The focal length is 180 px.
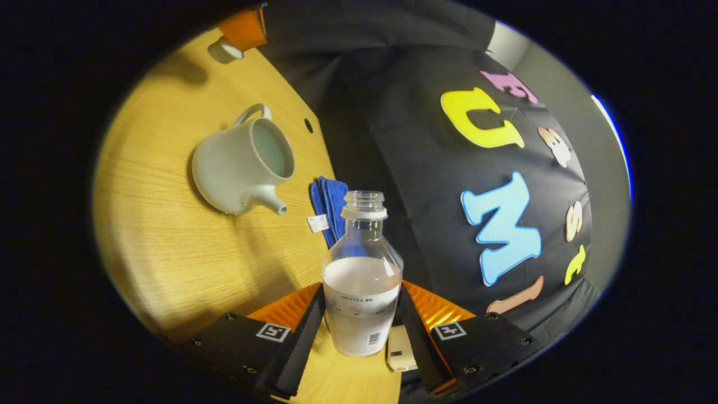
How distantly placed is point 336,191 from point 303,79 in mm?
524

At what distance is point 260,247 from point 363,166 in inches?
18.02

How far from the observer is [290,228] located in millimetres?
236

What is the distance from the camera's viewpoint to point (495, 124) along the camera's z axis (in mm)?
460

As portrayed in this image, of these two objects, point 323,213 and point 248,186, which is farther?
point 323,213

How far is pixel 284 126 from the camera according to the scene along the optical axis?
0.34 m

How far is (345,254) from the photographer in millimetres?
102

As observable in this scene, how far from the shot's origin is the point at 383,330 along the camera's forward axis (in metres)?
0.10

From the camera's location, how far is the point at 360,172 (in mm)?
559

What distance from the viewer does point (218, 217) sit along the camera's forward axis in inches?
4.63

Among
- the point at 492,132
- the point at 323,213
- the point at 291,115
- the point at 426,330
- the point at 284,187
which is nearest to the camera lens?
the point at 426,330

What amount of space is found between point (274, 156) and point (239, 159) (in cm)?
4.6

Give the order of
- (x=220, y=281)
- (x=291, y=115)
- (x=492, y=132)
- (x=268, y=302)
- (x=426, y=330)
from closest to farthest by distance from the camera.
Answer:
(x=426, y=330) < (x=220, y=281) < (x=268, y=302) < (x=291, y=115) < (x=492, y=132)

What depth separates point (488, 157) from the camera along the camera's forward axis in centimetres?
46.5

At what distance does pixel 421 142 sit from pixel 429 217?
10.69 inches

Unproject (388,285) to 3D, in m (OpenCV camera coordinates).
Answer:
(0.016, 0.052, 0.095)

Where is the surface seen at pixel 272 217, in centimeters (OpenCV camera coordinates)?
(-10.9, 1.5, 20.3)

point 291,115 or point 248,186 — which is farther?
point 291,115

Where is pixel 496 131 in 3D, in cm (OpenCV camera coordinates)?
(49.6, -31.5, 45.8)

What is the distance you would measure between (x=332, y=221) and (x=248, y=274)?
0.23 metres

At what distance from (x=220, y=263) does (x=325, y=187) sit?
0.30 meters

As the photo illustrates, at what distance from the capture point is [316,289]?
0.376 feet
